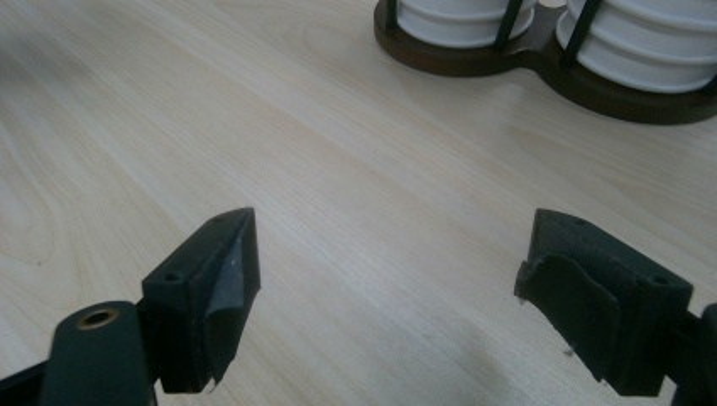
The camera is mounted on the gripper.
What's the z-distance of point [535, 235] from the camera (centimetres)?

I'd estimate 9.4 centimetres.

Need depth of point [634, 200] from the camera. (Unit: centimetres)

Estimated at 15.6 centimetres.

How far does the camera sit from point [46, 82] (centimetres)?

About 23.6 centimetres from the camera.

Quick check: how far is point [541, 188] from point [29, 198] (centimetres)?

Close to 24.4 centimetres.

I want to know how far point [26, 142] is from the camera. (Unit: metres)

Looks like 0.203 metres.

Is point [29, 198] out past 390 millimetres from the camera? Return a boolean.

false

